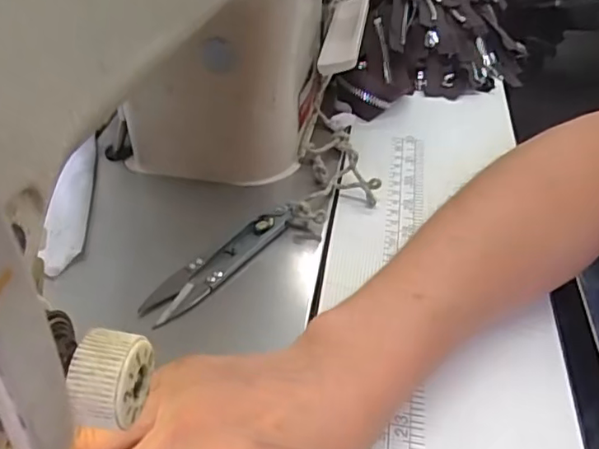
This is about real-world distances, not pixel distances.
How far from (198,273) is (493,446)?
163 millimetres

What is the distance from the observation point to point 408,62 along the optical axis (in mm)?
478

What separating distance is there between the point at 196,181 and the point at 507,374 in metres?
0.216

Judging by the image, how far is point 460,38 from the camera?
0.488m

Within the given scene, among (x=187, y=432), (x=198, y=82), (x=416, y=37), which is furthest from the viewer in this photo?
(x=416, y=37)

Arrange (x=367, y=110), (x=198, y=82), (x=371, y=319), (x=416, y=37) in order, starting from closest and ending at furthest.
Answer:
(x=371, y=319) < (x=198, y=82) < (x=367, y=110) < (x=416, y=37)

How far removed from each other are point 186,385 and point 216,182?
0.630ft

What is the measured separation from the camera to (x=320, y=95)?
16.45 inches

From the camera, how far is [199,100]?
32.6 centimetres

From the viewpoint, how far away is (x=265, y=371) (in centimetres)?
21.0

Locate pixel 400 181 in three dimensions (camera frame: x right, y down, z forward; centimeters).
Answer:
(6.6, -2.8, 37.5)

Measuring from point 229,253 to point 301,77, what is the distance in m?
0.132

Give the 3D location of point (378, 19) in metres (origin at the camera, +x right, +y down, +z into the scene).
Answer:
(0.070, -0.182, 0.505)

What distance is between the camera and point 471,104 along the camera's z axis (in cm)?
46.0

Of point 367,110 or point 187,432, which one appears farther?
point 367,110

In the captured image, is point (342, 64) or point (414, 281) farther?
point (342, 64)

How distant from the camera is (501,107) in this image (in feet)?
1.515

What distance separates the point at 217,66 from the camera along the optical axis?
30.8 centimetres

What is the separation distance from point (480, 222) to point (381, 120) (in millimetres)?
183

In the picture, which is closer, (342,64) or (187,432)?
(187,432)

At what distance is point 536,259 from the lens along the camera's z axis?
0.906 ft

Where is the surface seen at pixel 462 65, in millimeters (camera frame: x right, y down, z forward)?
(136, -133, 480)

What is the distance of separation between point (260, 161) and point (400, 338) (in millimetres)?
174
